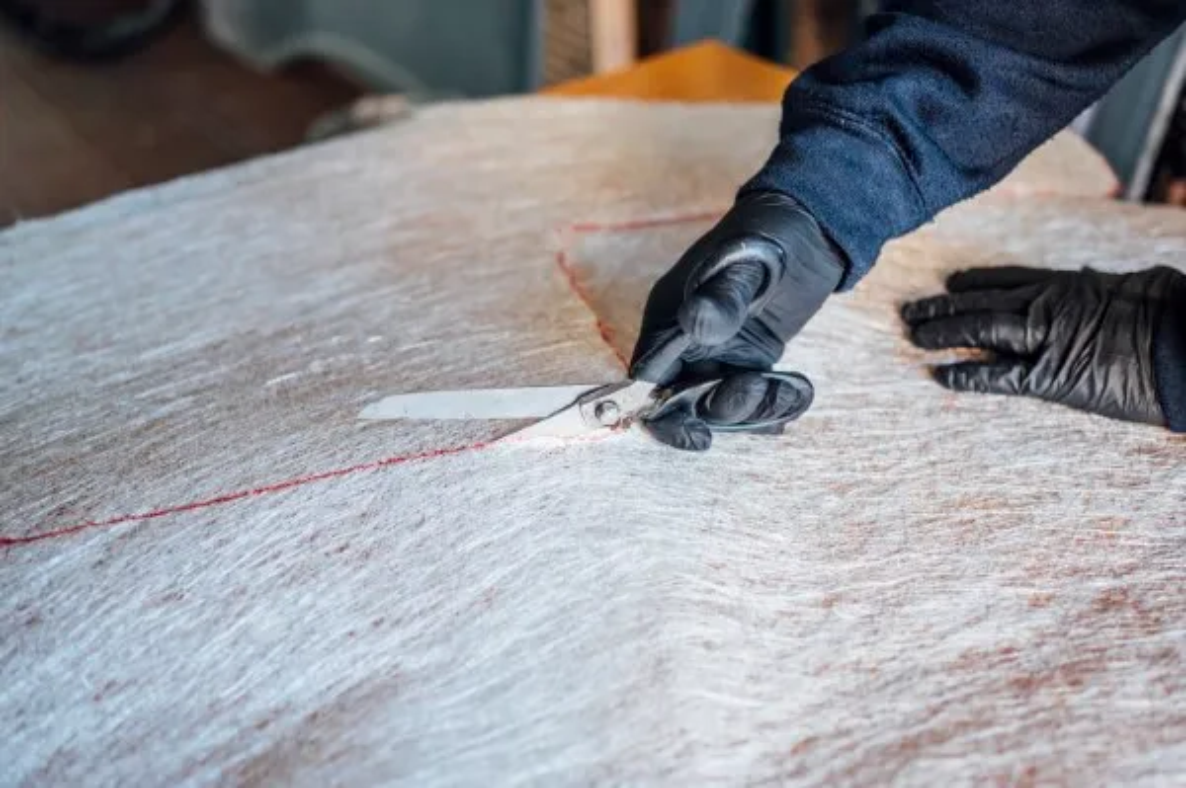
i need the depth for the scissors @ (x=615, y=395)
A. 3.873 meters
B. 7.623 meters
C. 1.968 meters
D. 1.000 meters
D

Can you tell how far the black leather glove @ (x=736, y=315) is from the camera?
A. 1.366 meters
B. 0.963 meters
B

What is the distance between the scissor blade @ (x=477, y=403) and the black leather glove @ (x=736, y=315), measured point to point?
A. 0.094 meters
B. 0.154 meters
B

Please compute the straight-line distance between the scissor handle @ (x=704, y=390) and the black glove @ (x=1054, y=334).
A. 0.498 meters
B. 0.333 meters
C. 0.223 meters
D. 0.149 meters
C

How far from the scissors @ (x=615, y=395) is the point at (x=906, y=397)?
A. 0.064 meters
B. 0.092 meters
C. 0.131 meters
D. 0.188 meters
D

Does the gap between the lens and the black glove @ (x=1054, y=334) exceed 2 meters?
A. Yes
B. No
B

